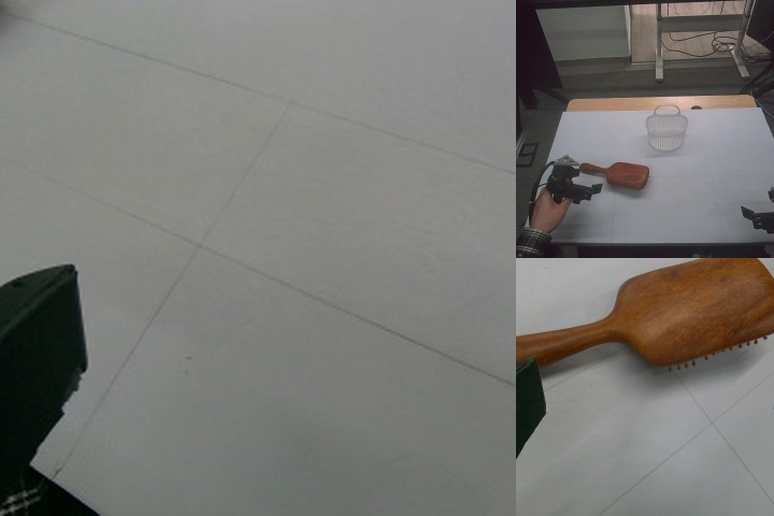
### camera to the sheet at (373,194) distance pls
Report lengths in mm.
Around 213 mm

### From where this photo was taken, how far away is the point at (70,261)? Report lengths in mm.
Around 217 mm

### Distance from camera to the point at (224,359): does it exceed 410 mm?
No

